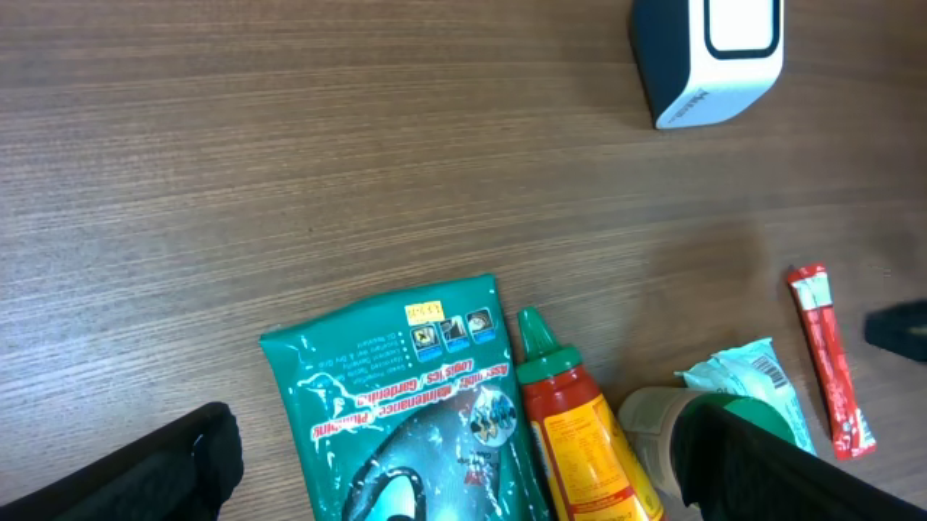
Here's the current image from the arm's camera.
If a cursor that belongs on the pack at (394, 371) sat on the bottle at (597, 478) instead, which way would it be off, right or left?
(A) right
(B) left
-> A
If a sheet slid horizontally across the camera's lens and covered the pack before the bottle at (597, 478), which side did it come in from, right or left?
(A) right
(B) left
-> B
